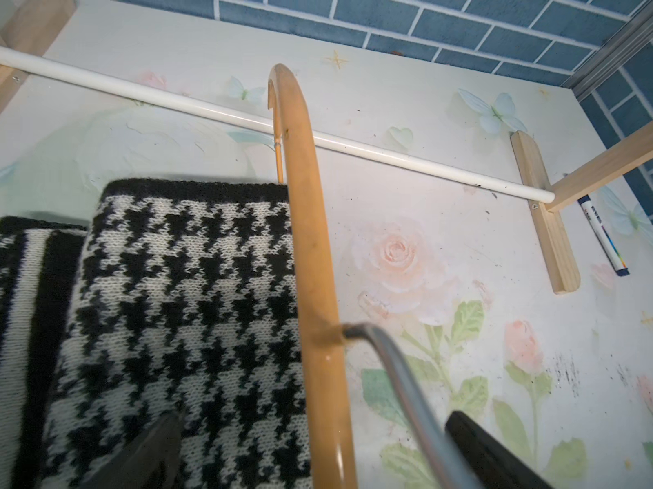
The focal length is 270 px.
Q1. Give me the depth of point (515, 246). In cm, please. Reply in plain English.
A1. That's 33.2 cm.

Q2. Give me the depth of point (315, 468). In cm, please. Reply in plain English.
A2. That's 6.5 cm.

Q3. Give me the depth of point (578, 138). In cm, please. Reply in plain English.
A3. That's 47.4 cm.

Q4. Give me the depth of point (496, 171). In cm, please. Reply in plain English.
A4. That's 38.0 cm.

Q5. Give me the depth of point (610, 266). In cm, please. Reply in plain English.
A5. That's 36.8 cm.

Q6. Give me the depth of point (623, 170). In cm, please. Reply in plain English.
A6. That's 29.5 cm.

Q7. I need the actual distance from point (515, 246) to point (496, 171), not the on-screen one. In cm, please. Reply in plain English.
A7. The distance is about 10.3 cm.

